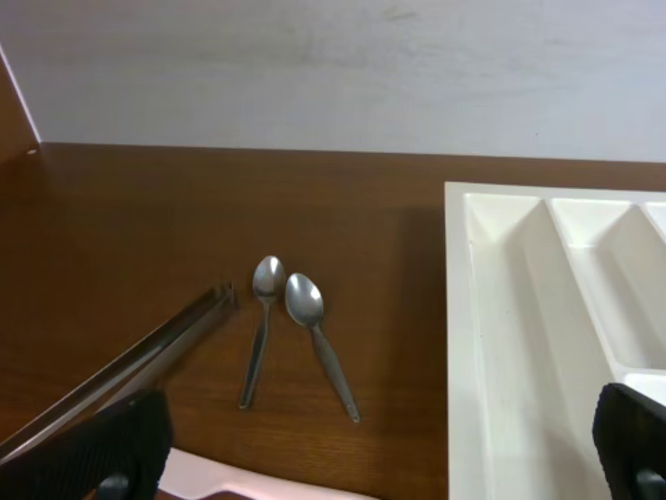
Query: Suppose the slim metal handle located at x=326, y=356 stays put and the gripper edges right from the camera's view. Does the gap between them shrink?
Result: No
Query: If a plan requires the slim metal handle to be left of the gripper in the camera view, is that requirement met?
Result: Yes
